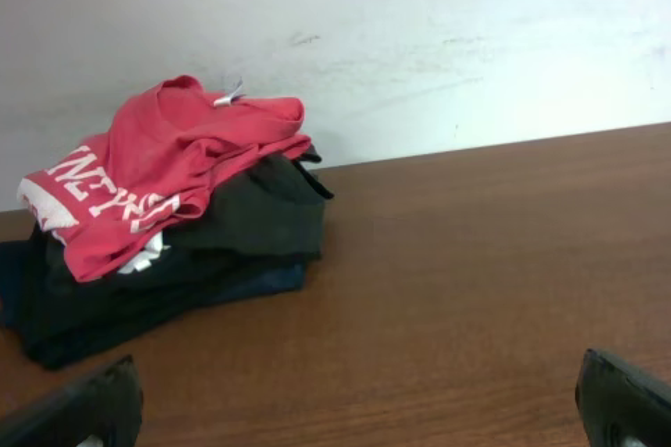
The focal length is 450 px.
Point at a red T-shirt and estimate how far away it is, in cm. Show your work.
Location: (134, 182)
Edges: (48, 229), (260, 98)
Size in the image = √((260 - 48)² + (229 - 98)²) = 249 px
Actual size ≈ 21.3 cm
Distance = focal length × actual size / size in the image = 450 × 21.3 / 249 = 38.5 cm
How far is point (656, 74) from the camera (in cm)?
59.3
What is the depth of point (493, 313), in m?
0.348
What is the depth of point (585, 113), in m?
0.614
